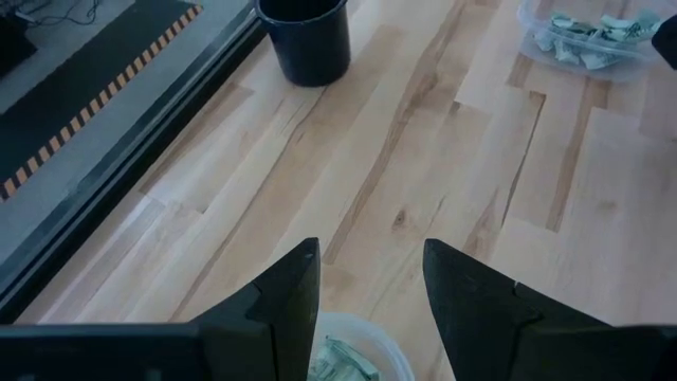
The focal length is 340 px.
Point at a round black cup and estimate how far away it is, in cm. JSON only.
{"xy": [304, 22], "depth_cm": 33.7}
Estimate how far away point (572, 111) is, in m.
0.349
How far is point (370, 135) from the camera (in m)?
0.365
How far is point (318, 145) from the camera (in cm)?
36.8
